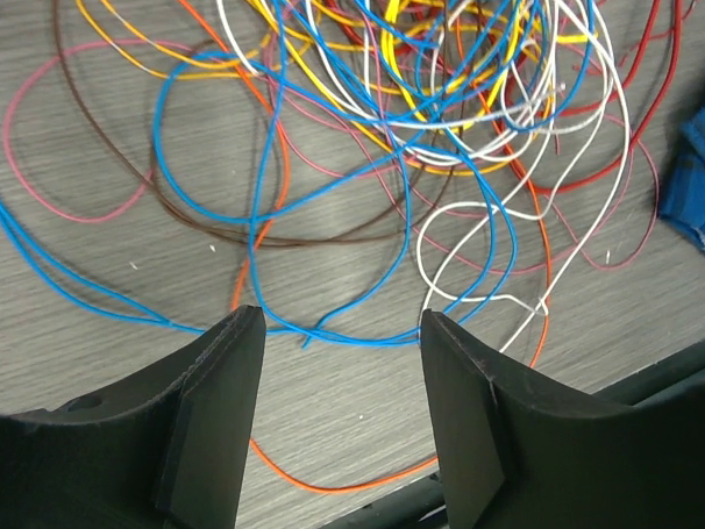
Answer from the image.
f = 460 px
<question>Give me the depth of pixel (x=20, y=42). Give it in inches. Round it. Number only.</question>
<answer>7</answer>
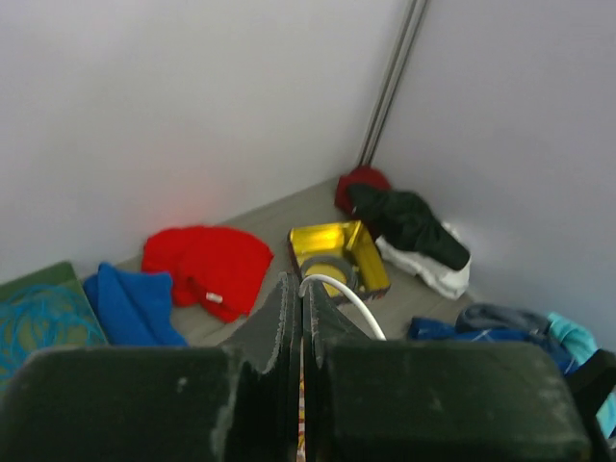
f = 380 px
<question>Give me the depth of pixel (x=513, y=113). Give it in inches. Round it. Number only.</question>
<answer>25</answer>
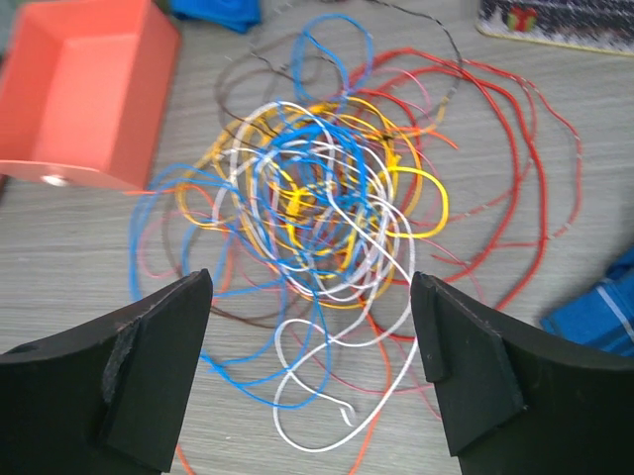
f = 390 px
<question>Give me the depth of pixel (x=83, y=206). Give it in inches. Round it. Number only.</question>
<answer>17</answer>
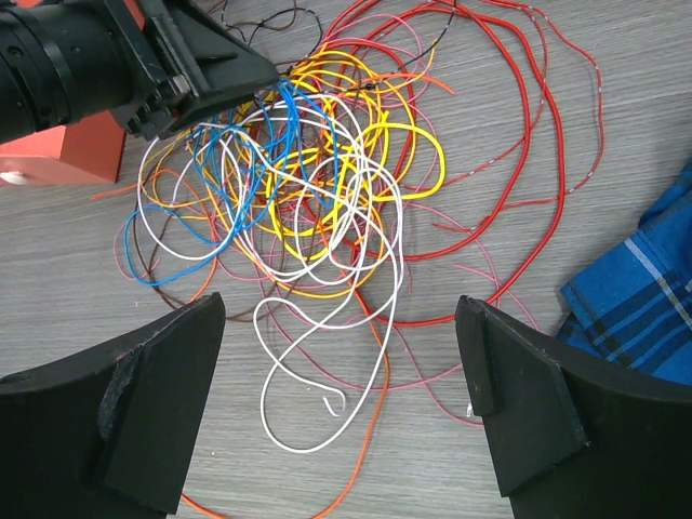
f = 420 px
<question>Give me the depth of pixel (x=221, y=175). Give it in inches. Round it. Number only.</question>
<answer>14</answer>
